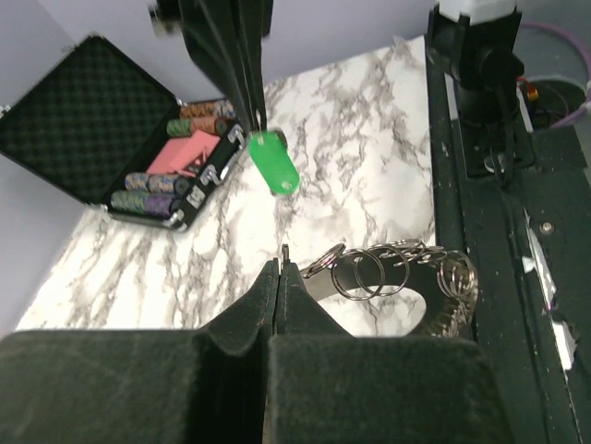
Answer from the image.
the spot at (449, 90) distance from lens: 53 centimetres.
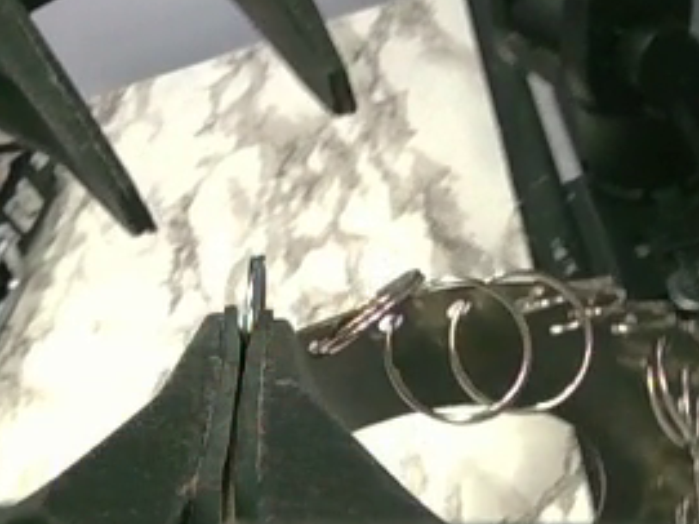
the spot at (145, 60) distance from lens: 81 centimetres.
